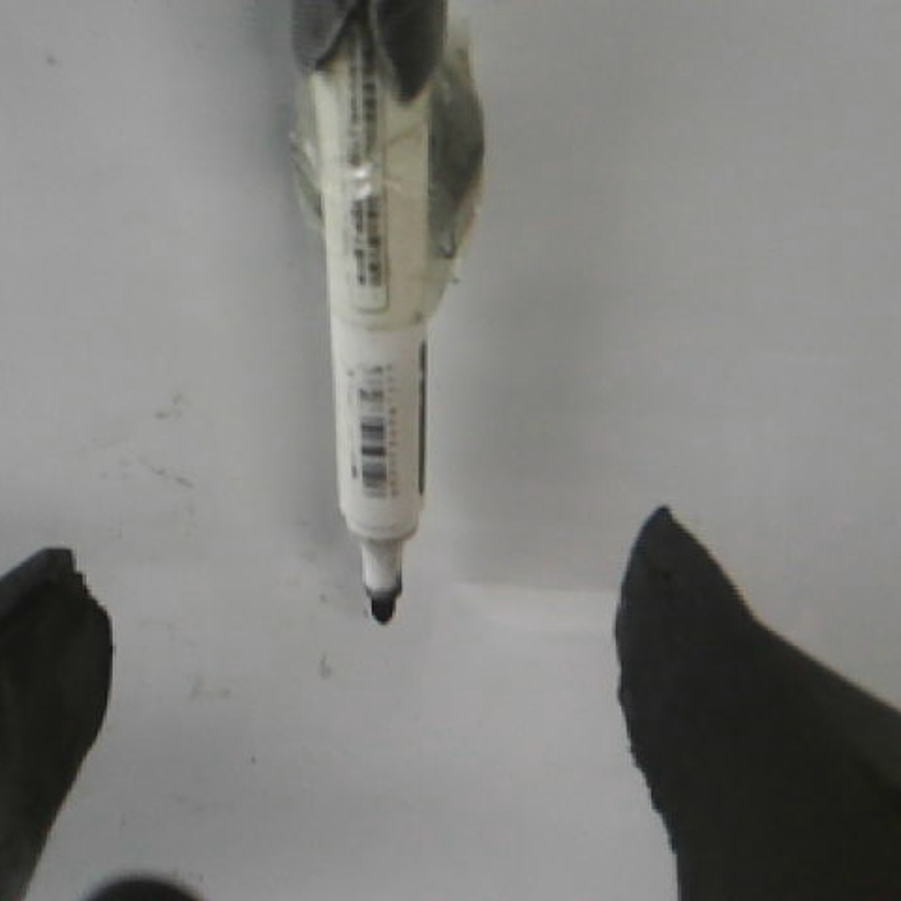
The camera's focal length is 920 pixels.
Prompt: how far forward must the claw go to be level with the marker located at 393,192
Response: roughly 1.1 inches

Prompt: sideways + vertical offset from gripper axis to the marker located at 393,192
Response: 0.2 inches right and 2.2 inches up

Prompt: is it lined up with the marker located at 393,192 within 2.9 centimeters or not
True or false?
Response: false

